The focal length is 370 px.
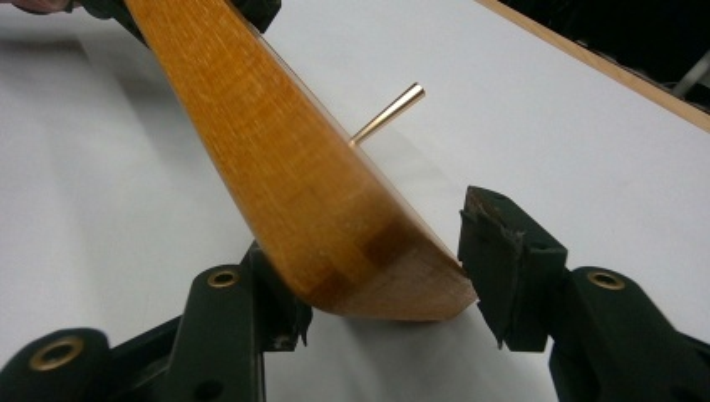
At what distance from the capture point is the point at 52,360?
0.06 metres

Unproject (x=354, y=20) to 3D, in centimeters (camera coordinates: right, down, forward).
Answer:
(0.0, -15.9, 32.1)

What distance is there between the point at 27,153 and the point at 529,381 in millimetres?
247

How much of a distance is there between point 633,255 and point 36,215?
0.942 ft

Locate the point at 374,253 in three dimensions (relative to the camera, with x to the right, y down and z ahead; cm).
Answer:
(0.3, 0.9, 6.1)

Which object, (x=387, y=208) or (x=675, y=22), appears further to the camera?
(x=675, y=22)

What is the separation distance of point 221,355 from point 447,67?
0.938 ft

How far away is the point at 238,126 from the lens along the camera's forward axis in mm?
69

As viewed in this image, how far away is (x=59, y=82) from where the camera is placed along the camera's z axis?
21.0cm

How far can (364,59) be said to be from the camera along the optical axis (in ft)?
0.92

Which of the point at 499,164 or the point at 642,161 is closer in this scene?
the point at 499,164

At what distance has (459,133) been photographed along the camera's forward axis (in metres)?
0.24

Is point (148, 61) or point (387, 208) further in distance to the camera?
point (148, 61)

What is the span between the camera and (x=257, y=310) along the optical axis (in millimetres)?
67

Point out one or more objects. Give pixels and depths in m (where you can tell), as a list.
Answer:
- peg [389, 113]
- block [287, 151]: 0.064 m

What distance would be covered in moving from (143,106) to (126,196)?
6.9 centimetres

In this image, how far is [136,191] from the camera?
17.0 centimetres

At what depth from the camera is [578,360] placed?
6.6 cm
